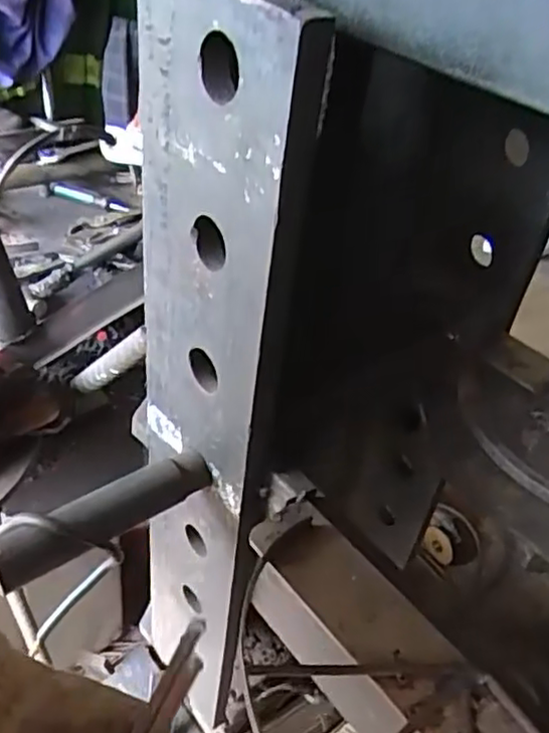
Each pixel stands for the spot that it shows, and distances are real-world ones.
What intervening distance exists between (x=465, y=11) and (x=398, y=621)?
307 millimetres

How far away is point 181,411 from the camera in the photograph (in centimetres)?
48.0

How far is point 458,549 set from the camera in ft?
4.912

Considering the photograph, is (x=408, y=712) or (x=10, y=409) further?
(x=10, y=409)

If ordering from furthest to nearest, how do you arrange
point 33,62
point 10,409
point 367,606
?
point 33,62, point 10,409, point 367,606

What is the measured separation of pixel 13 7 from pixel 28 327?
46.3 cm

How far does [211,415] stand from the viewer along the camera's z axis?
1.472 ft

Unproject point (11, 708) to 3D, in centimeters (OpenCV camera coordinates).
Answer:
(-10.7, 13.9, 26.5)

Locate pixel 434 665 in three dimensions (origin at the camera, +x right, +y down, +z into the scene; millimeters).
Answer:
(83, 155, 343)

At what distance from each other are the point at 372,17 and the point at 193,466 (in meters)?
0.301

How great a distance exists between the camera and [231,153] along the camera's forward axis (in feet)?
1.071

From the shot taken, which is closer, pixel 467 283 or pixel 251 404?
pixel 251 404

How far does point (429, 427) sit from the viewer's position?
69.5 centimetres

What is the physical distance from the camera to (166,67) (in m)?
0.344

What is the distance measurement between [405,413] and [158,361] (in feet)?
0.998

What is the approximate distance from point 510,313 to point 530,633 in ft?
3.651

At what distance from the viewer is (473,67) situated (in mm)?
310

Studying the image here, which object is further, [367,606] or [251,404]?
[251,404]

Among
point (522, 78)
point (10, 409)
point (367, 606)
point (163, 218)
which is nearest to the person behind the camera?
point (522, 78)

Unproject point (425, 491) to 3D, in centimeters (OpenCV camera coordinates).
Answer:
(17.4, 14.4, 76.8)

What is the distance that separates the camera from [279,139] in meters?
0.297

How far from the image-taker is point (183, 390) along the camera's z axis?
468 millimetres

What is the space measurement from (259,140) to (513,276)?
36.9 cm
